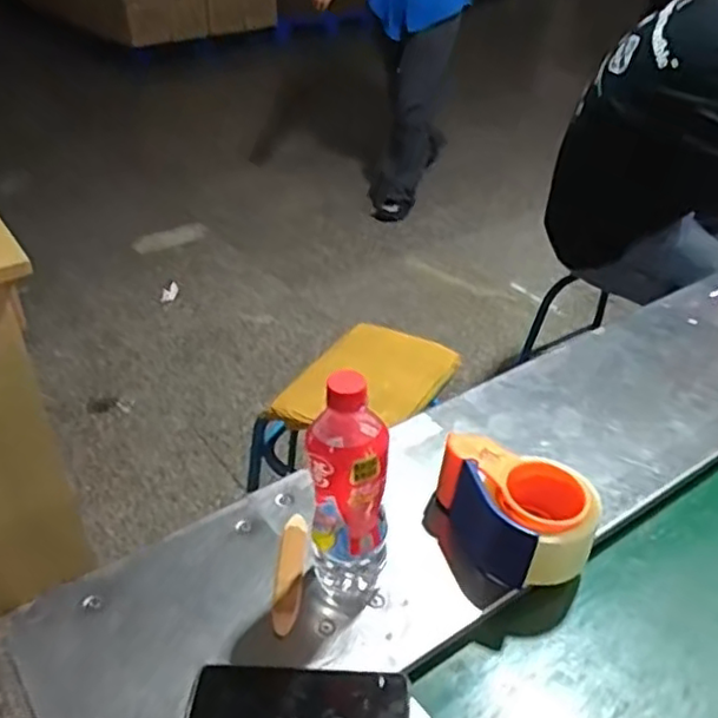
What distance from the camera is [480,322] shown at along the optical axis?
2.416m

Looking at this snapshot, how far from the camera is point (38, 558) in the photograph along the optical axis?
5.089 feet

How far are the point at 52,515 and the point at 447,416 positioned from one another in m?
1.053

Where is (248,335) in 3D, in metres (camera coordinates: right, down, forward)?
(-0.349, -0.073, 2.293)

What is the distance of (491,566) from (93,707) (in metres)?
0.352

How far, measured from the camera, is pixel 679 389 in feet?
2.881

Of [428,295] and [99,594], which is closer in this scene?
[99,594]

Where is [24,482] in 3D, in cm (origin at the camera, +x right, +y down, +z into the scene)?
(-66.4, 24.6, 143.2)

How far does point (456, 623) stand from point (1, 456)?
104.6cm

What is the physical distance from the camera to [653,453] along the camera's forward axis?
792 millimetres

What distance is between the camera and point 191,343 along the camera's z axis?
2194 mm

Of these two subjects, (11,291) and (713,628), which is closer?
(713,628)

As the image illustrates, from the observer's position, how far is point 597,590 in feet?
2.191

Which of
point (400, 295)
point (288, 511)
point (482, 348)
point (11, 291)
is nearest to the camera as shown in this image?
point (288, 511)

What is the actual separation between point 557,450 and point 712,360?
288mm

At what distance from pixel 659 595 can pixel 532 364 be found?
34.0cm

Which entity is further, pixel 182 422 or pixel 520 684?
pixel 182 422

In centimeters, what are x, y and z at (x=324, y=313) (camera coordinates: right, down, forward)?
(-10.6, -14.2, 226.9)

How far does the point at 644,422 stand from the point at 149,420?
1.422 meters

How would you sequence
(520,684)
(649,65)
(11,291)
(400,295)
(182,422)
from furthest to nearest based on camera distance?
1. (400,295)
2. (182,422)
3. (649,65)
4. (11,291)
5. (520,684)

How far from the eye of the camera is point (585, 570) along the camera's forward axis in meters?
0.684

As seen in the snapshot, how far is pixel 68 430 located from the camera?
1889mm

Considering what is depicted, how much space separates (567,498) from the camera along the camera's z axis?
25.63 inches
